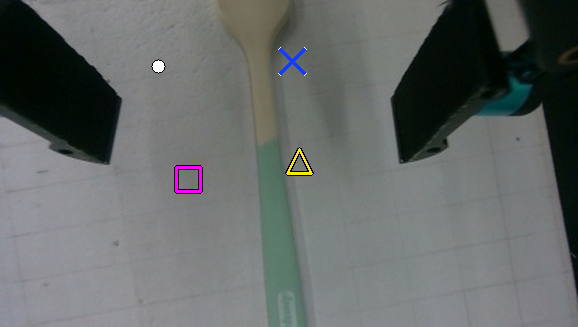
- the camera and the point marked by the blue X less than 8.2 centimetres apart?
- no
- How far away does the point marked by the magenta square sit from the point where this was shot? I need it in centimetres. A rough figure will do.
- 13 centimetres
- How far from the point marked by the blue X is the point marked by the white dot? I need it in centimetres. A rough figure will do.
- 6 centimetres
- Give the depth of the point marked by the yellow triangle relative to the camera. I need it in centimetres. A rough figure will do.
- 13 centimetres
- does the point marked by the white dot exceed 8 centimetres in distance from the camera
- yes
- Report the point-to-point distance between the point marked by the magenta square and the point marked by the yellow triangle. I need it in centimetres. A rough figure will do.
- 5 centimetres
